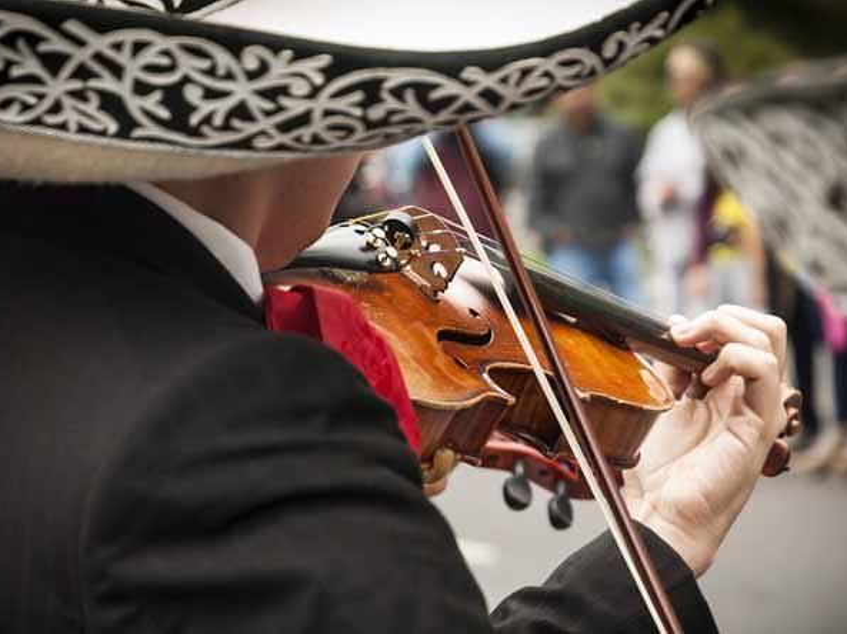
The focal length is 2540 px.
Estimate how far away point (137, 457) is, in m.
1.247
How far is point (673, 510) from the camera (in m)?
1.574
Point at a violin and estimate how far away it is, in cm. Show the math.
Position in the image: (490, 357)
Endpoints: (310, 246), (773, 473)
Size in the image = sqrt((773 - 310)^2 + (473 - 246)^2) = 516 px
Physical size: about 36.0 cm
Depth = focal length * physical size / size in the image = 2540 * 36.0 / 516 = 177.2 cm
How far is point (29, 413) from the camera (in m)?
1.312
